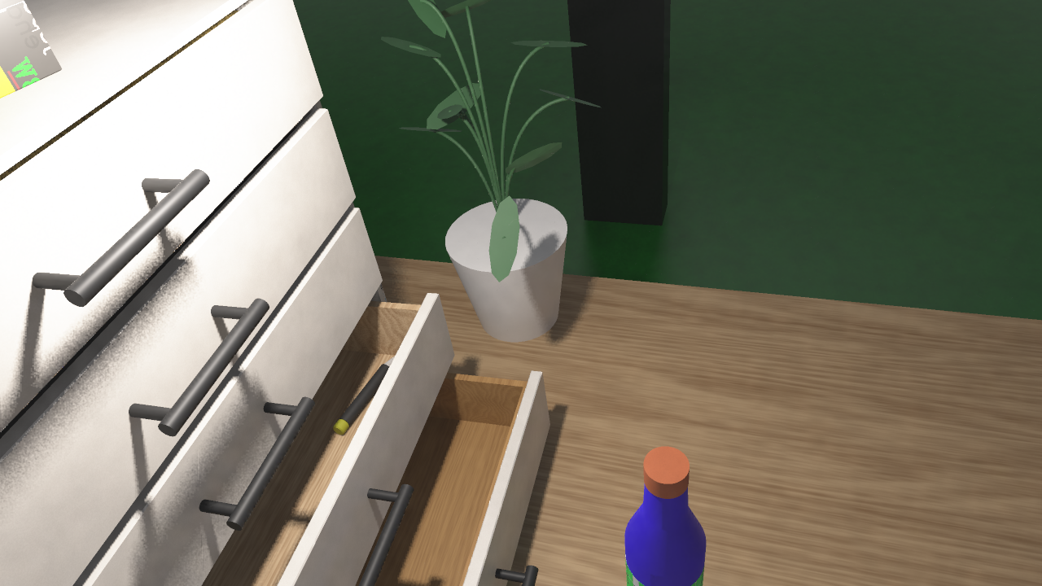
1. What's the distance to the bottle at 665,526 from the camera position (cm)? Roughly is fine.
50cm.
2. What's the distance to the marker at 361,399 from the camera position (cm)? Roughly is fine.
71cm.
3. What's the distance to pixel 477,415 from the camera position (cm)? Roughly is fine.
80cm.
